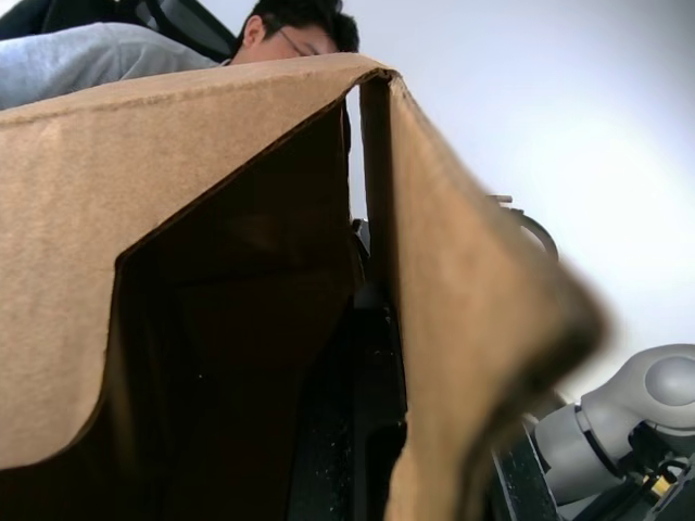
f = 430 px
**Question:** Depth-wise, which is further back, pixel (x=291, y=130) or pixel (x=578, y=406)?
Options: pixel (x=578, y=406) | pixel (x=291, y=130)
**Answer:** pixel (x=578, y=406)

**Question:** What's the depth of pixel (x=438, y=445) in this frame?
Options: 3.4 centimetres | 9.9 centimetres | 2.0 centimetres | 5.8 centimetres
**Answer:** 5.8 centimetres

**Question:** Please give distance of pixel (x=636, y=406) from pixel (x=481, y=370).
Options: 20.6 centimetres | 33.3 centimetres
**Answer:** 33.3 centimetres

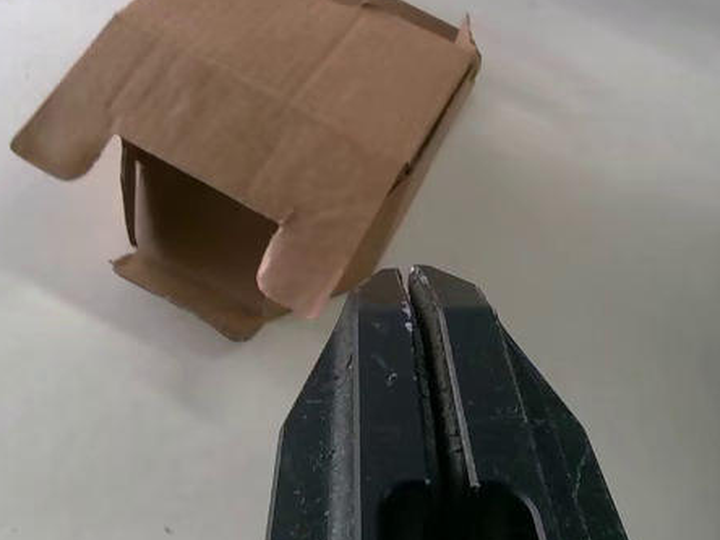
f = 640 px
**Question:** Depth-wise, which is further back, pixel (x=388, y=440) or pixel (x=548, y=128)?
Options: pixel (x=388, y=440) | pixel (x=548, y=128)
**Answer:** pixel (x=548, y=128)

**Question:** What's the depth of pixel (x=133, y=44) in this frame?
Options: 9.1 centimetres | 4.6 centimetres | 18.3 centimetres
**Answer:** 18.3 centimetres

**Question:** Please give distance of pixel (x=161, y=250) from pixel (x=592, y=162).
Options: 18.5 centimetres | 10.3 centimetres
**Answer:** 18.5 centimetres

